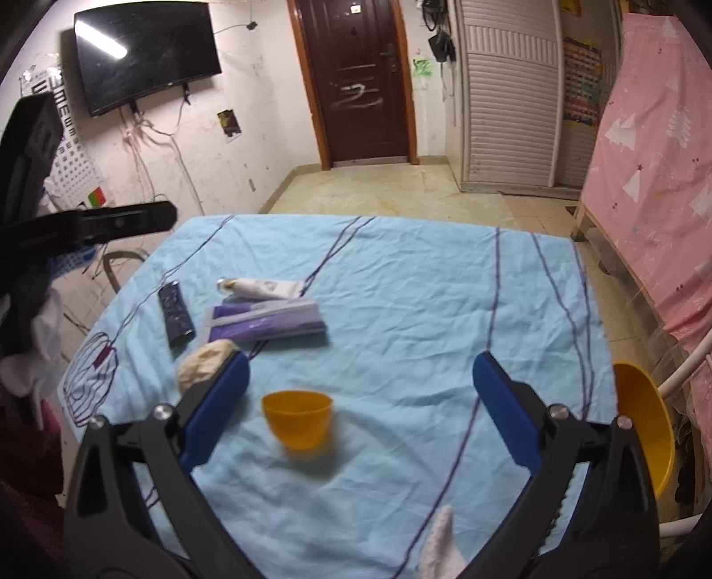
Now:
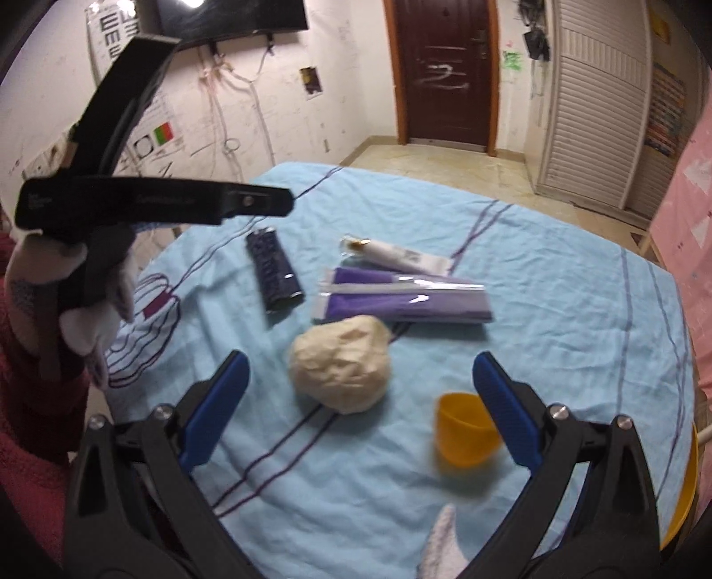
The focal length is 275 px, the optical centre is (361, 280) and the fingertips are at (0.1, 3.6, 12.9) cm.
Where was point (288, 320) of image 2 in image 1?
[185, 352]
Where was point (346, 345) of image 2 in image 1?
[204, 362]
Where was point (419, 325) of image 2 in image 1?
[274, 341]
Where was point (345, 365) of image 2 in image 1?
[203, 376]
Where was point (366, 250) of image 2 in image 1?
[235, 288]
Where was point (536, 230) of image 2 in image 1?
[393, 236]
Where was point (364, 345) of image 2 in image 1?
[217, 361]
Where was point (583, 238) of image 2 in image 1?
[446, 231]
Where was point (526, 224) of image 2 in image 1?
[383, 233]
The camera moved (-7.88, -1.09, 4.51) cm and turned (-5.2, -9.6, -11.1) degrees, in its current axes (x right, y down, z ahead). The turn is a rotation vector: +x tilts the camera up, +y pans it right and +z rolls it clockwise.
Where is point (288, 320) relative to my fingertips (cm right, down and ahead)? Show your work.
In image 1: (185, 352)
Lens distortion: too large to triangulate
Estimated depth ≈ 19.0 cm
Right of the camera ≈ -5.2 cm
Down from the camera ≈ 2.8 cm
From the fingertips = (right, down, depth) − fingertips = (-5.2, 2.8, 19.0) − (0.1, 3.6, 12.9) = (-5.3, -0.8, 6.1) cm
Between the fingers? no
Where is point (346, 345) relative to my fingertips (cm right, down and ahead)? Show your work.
In image 1: (204, 362)
Lens distortion: too large to triangulate
Estimated depth ≈ 13.4 cm
Right of the camera = (x − centre x) × depth ÷ focal length = (346 − 361) × 13.4 ÷ 275 = -0.7 cm
Down from the camera = (y − centre y) × depth ÷ focal length = (345 − 280) × 13.4 ÷ 275 = 3.2 cm
From the fingertips = (right, down, depth) − fingertips = (-0.7, 3.2, 13.4) − (0.1, 3.6, 12.9) = (-0.8, -0.4, 0.5) cm
Between the fingers? maybe
